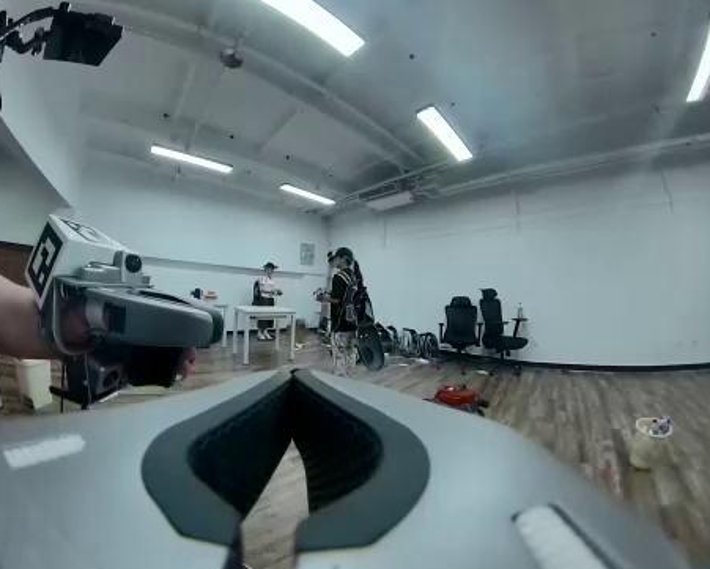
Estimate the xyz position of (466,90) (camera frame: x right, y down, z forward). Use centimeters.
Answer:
(164.7, -247.7, 258.9)

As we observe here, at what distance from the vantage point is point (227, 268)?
14.799ft

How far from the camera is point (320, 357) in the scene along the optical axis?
12.861 ft

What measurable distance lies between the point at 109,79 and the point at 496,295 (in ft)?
20.604

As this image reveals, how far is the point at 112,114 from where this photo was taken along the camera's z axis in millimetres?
1709

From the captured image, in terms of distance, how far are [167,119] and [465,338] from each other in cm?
551.9

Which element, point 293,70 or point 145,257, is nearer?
point 293,70

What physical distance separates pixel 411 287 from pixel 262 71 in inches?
171.66

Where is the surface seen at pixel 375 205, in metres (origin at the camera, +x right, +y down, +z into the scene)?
(0.462, -1.615, 4.863)

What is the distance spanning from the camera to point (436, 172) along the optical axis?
3932mm

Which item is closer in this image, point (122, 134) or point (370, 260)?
point (122, 134)

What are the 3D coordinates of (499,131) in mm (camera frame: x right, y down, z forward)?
(2508, -2366, 3346)

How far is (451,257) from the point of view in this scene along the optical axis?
4.394m

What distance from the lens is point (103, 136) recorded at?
78.91 inches

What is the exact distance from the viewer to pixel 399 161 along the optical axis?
3930 mm

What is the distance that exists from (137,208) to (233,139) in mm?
2262

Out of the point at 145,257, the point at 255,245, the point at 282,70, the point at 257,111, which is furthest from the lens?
the point at 255,245

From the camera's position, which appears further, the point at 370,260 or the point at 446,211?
the point at 370,260

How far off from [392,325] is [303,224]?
3.240m

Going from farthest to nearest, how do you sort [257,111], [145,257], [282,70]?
[145,257]
[257,111]
[282,70]

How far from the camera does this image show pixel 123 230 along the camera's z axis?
9.524ft

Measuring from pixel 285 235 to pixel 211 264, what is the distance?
1.929 meters

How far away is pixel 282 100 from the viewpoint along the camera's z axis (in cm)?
250.7
